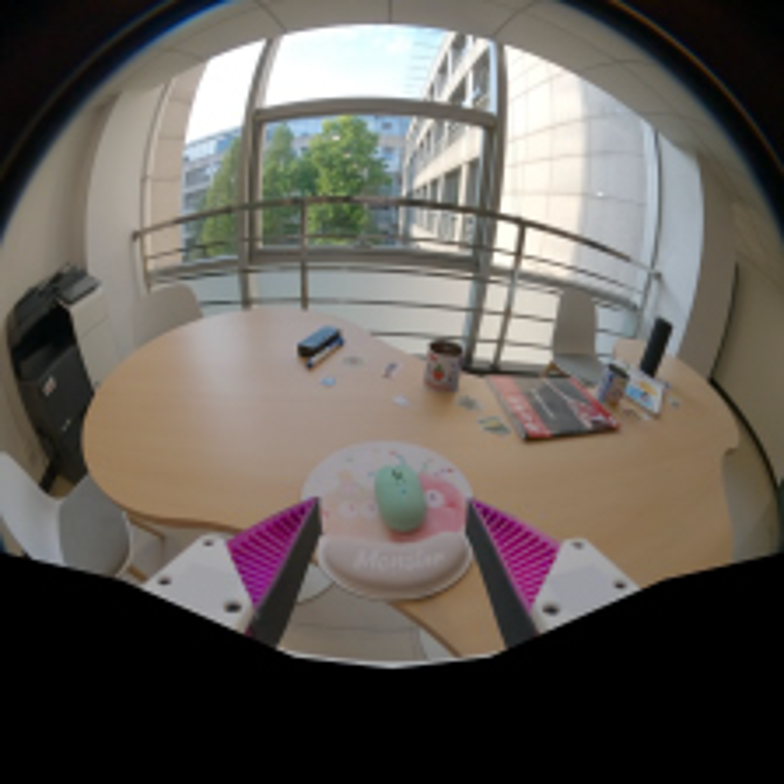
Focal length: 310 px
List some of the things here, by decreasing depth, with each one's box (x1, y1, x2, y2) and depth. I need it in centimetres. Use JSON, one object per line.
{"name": "white chair", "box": [553, 287, 602, 385], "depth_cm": 147.0}
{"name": "white chair", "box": [133, 284, 203, 346], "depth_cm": 105.6}
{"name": "dark blue case", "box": [298, 326, 340, 357], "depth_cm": 73.1}
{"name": "small can", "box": [595, 364, 630, 406], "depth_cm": 58.4}
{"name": "red magazine", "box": [486, 374, 620, 441], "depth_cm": 58.1}
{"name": "patterned mug", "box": [424, 340, 462, 392], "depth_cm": 57.8}
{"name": "green computer mouse", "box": [374, 466, 427, 532], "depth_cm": 34.8}
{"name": "pink mouse pad", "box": [301, 441, 472, 598], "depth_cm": 30.5}

